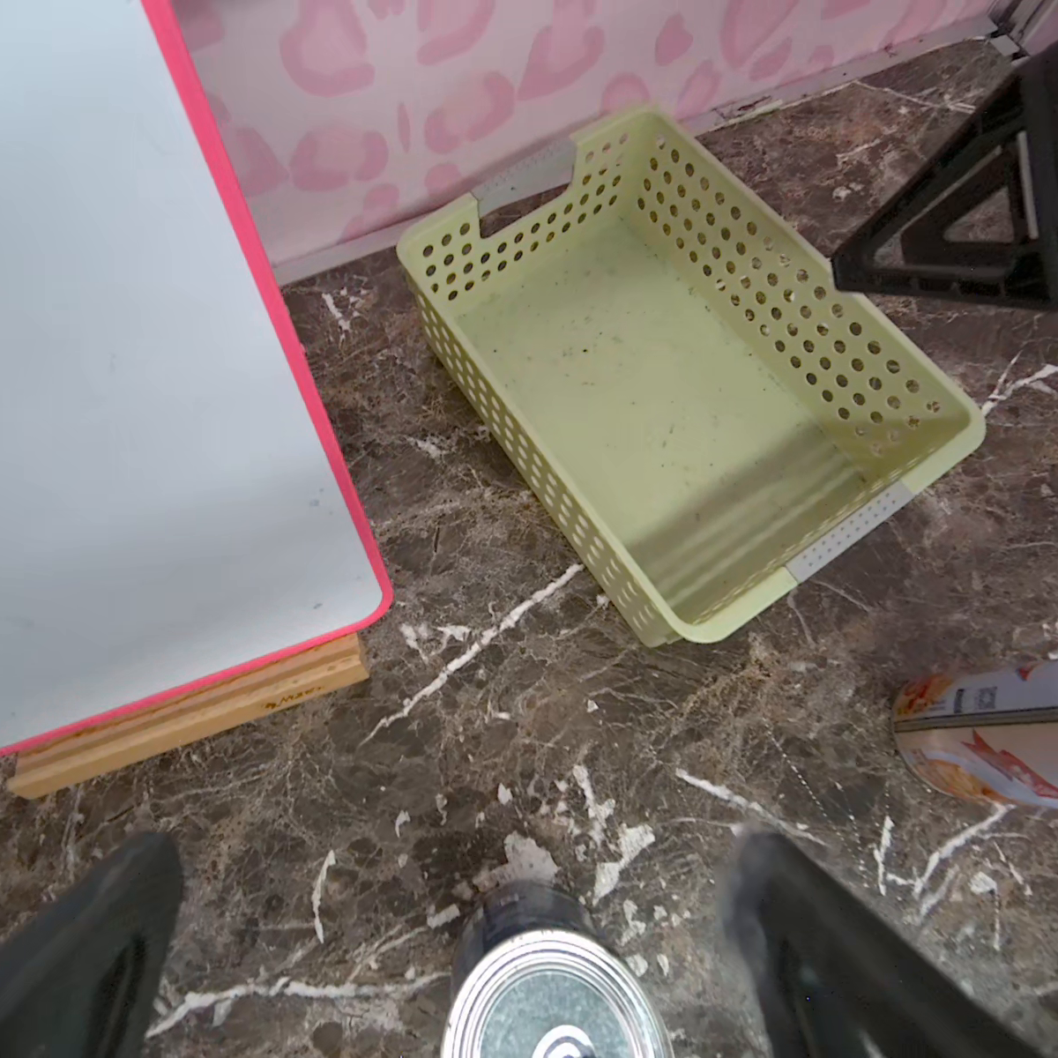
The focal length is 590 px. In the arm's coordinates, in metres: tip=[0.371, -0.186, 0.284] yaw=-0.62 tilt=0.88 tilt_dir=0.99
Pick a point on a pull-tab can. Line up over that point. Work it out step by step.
Pull-tab can: pixel (555, 997)
Spot straight below the gripper: (479, 819)
Error right in the picture: about 0.029 m
Error up in the picture: about -0.056 m
Picture right, in the arm's axes = (cos(yaw), sin(yaw)) = (cos(-0.62), sin(-0.62)) = (0.814, -0.581)
Picture up, in the arm's axes = (-sin(yaw), cos(yaw)) = (0.581, 0.814)
Move = error right * picture right + error up * picture up = 0.029 * (0.814, -0.581) + (-0.056) * (0.581, 0.814) = (-0.009, -0.062) m
Target = tip + move = (0.371, -0.186) + (-0.009, -0.062) = (0.362, -0.248) m
Length of the move = sqrt((-0.009)^2 + (-0.062)^2) = 0.063 m
Already lined up (within 0.02 m)? 0.063 >= 0.02, so no
